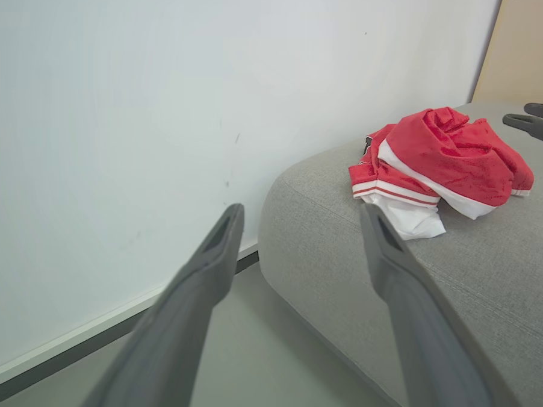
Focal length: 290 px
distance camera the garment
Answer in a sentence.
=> That's 13.5 in.
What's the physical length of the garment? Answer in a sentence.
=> It comes to about 7.9 in.
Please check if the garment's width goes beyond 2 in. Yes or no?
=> yes
